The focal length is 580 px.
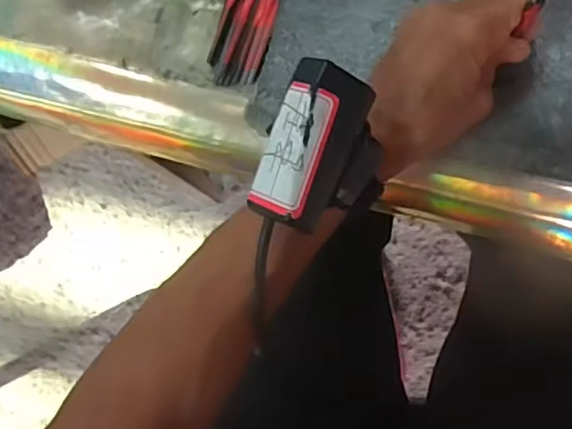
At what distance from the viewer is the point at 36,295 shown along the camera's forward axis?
964mm

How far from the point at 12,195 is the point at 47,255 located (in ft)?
0.385

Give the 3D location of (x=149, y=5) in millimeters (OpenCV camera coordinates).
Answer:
(-103, -160, 437)

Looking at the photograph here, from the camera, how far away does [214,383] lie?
26.8 cm

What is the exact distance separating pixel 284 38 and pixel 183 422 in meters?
0.237

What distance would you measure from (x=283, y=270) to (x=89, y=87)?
0.817ft

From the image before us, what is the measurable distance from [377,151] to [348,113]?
2.5cm

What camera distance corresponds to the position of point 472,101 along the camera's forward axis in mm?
278

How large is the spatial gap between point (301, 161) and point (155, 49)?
0.247 metres

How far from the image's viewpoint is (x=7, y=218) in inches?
38.82

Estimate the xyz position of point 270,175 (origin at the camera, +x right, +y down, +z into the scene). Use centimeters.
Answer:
(-0.6, -1.7, 24.7)

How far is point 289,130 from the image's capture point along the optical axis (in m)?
0.242

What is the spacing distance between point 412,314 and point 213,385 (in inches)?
27.48

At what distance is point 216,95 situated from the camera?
16.97 inches

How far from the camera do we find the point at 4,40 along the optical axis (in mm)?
444

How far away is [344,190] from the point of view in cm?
25.7

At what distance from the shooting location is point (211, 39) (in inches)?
16.99

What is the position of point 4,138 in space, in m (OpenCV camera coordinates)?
(-0.397, -0.110, 0.834)
